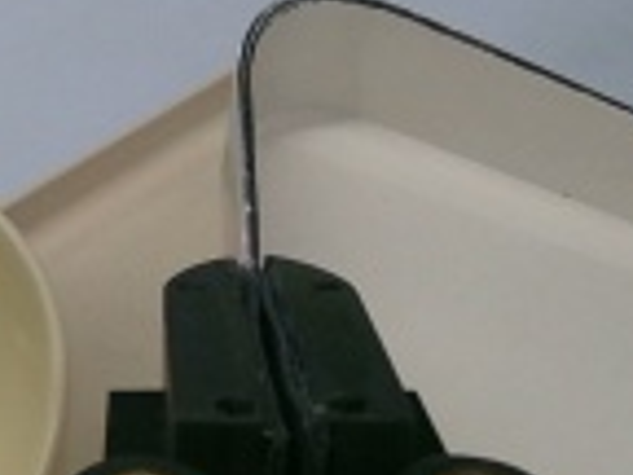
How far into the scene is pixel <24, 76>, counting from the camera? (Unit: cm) 29.9
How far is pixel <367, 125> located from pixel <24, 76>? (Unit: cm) 12.9
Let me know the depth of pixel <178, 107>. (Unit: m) 0.273
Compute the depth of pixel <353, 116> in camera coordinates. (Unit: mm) 228
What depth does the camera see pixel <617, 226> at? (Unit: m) 0.245
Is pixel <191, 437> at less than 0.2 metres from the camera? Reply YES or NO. YES.
